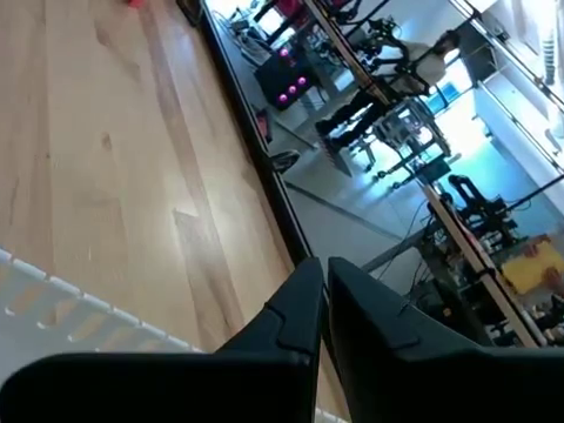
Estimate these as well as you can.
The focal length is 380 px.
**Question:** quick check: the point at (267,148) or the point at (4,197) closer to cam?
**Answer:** The point at (4,197), it seems.

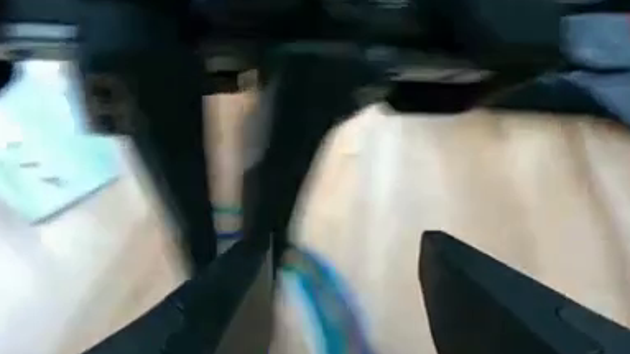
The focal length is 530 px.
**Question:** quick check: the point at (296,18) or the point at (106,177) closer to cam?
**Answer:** The point at (296,18), it seems.

